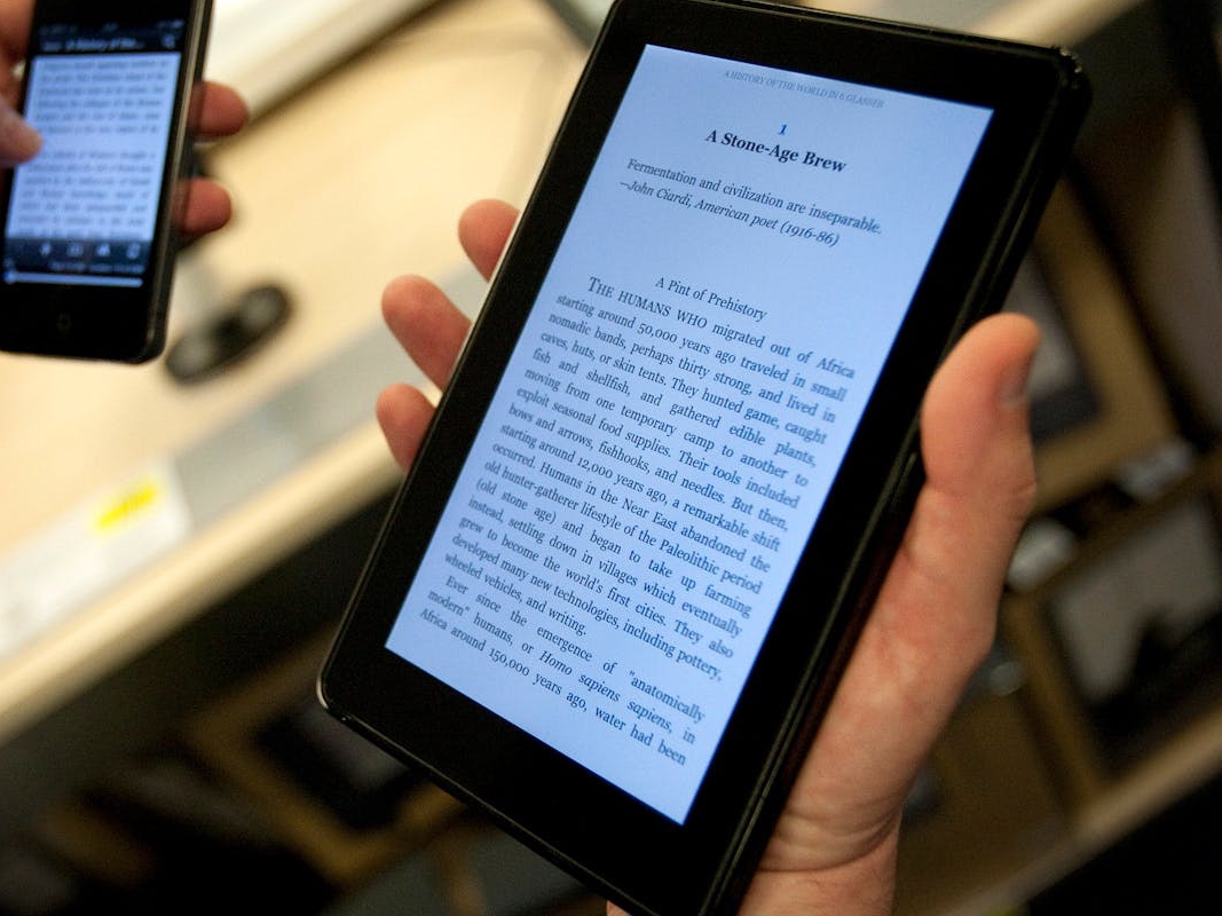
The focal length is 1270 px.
The black plastic casing at pixel (x=848, y=522) measures 98mm across.
Judging from the image, the black plastic casing at pixel (x=848, y=522) is about 188mm long.
The black plastic casing at pixel (x=848, y=522) sits 258mm from the camera.
